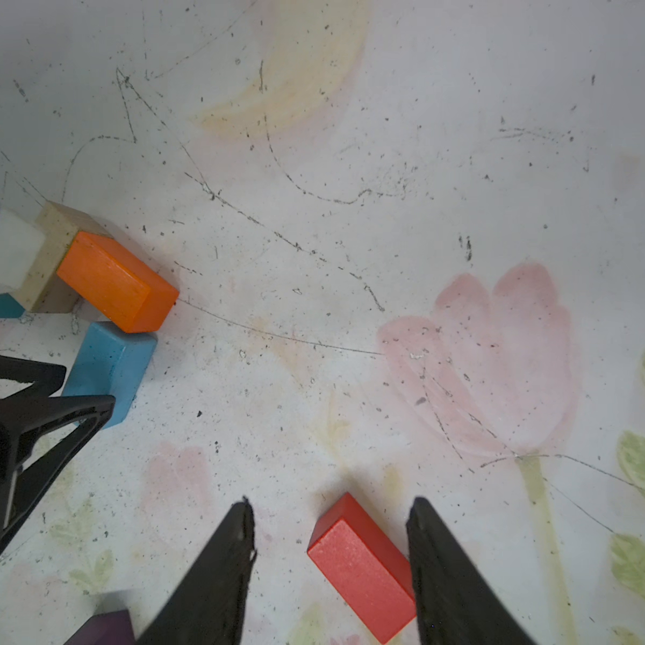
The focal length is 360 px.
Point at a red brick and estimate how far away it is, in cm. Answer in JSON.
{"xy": [359, 563], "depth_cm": 18.7}
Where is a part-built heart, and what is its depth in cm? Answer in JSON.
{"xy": [117, 283], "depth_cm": 21.2}
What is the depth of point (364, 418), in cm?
21.6
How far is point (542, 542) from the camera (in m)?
0.199
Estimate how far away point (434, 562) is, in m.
0.074
